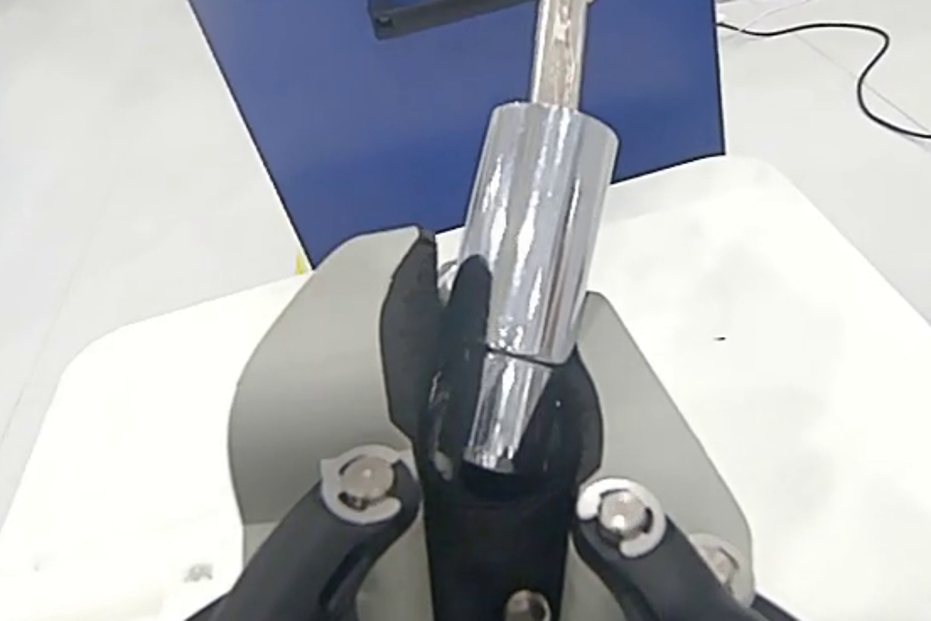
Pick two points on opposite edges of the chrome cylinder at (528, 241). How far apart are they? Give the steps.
True size ≈ 5.0 cm
Endpoints: (480, 463), (559, 105)
Size in the image = √((559 − 480)² + (463 − 105)²) = 367 px
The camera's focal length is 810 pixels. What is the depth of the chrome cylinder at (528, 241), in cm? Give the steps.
Distance = focal length × true size ÷ size in the image = 810 × 5.0 ÷ 367 = 11.0 cm
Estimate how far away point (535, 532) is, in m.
0.10
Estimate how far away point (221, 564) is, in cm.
41.7
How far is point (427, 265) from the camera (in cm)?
12.0
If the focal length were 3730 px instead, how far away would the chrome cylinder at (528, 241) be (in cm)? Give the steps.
Distance = focal length × true size ÷ size in the image = 3730 × 5.0 ÷ 367 = 50.8 cm
